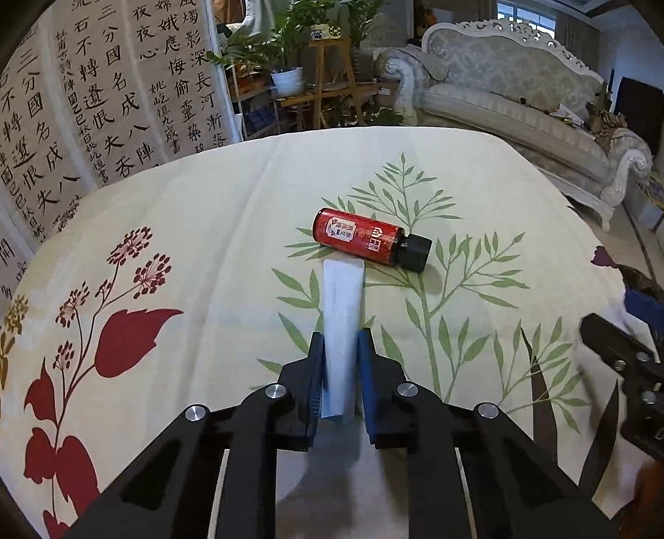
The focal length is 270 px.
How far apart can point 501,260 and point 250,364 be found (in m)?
0.170

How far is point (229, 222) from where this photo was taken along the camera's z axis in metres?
0.203

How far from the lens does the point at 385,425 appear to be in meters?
0.065

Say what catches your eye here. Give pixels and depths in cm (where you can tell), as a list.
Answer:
- floral tablecloth (208, 227): 20.3 cm
- black cap (414, 252): 14.4 cm
- flat white wrapper (342, 313): 13.3 cm
- calligraphy screen (100, 94)

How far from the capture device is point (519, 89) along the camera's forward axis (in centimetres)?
123.8

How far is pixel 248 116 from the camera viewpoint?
1.230 meters

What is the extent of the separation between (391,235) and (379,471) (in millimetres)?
121

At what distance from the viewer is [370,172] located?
0.236m

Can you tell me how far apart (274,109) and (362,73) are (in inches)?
21.80

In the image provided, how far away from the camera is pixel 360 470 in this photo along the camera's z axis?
8.8 centimetres

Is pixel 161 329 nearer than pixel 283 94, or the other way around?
pixel 161 329

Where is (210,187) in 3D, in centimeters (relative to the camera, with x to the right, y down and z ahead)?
(-12.9, -8.7, 24.9)

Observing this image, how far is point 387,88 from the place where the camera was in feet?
4.781

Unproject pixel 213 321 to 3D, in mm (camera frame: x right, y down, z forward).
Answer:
(-70, 30, 143)

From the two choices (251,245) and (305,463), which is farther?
(251,245)

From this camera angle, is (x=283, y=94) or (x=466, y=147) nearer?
(x=466, y=147)

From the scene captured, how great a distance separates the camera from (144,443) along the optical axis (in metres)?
0.092

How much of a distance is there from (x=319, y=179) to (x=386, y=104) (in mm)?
1716
